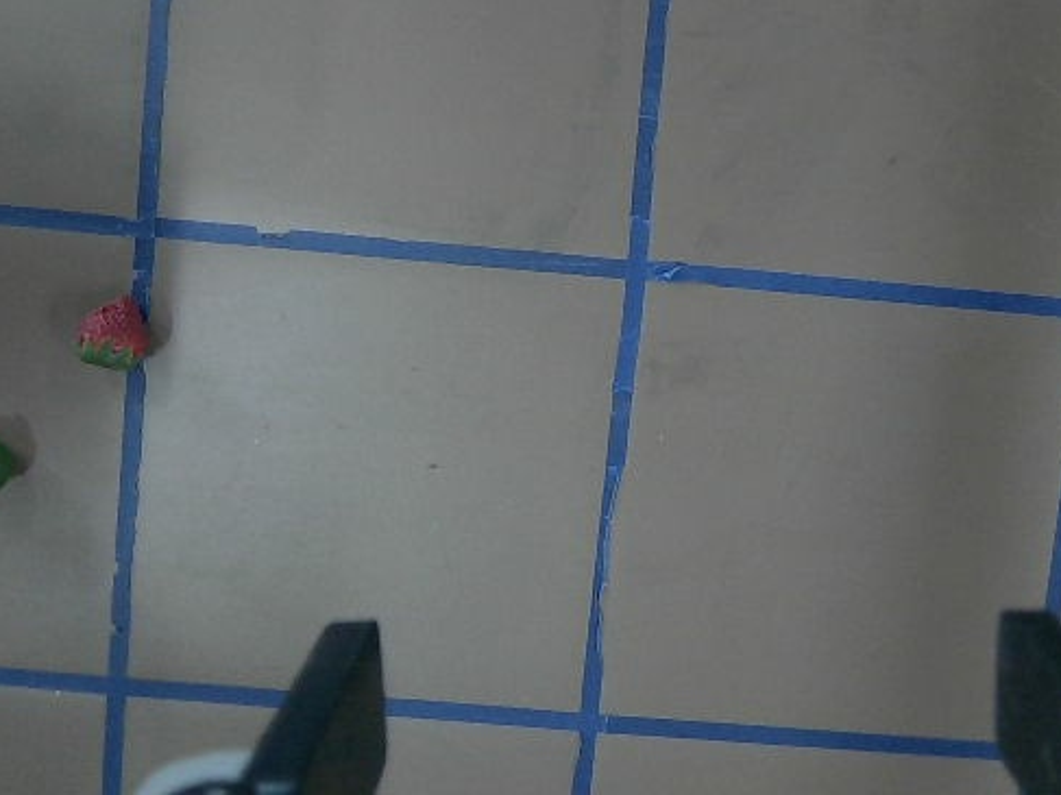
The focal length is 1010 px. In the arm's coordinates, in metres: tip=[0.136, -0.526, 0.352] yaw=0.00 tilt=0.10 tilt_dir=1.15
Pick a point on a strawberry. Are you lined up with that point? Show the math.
Strawberry: at (112, 338)
Where the gripper would land: (612, 378)
Offset right in the image ≈ -0.235 m
Offset up in the image ≈ 0.027 m
Image right, in the arm's axes = (cos(yaw), sin(yaw)) = (cos(0.00), sin(0.00)) = (1.000, 0.000)
Image up, in the arm's axes = (-sin(yaw), cos(yaw)) = (0.000, 1.000)
Move = offset right * image right + offset up * image up = -0.235 * (1.000, 0.000) + 0.027 * (0.000, 1.000) = (-0.235, 0.027) m
New position = tip + move = (0.136, -0.526) + (-0.235, 0.027) = (-0.099, -0.499) m
Distance to move = sqrt((-0.235)^2 + 0.027^2) = 0.237 m
Lined up (within 0.02 m)? 0.237 >= 0.02, so no
